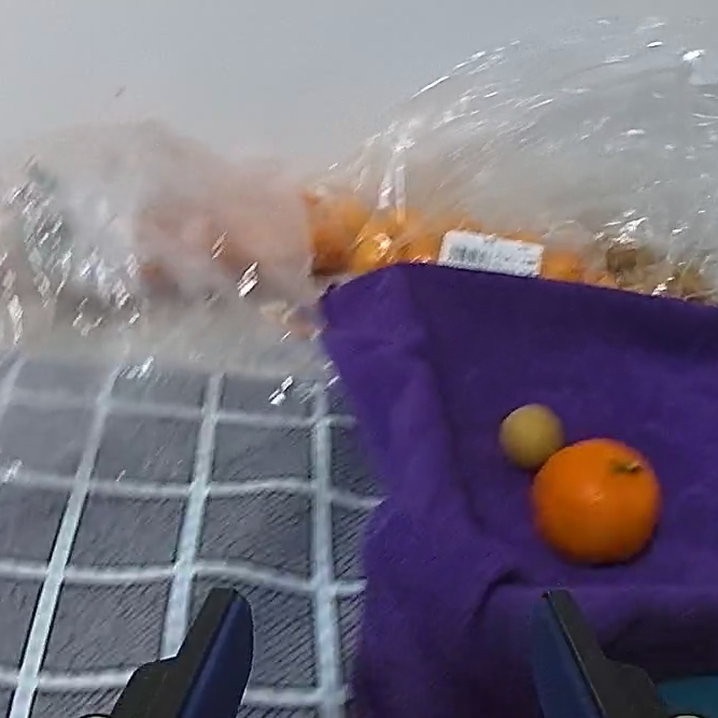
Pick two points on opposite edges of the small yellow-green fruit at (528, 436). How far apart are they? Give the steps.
Physical size: about 2.5 cm
Endpoints: (506, 456), (554, 413)
Apparent size = sqrt((554 - 506)^2 + (456 - 413)^2) = 64 px
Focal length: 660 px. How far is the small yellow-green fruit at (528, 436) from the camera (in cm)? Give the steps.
Distance from the camera = focal length * physical size / apparent size = 660 * 2.5 / 64 = 25.8 cm
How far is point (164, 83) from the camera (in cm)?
37.7
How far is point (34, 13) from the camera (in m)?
0.329
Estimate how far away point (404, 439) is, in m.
0.211
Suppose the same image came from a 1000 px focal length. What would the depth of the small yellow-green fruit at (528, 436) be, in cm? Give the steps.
Distance from the camera = focal length * physical size / apparent size = 1000 * 2.5 / 64 = 39.1 cm
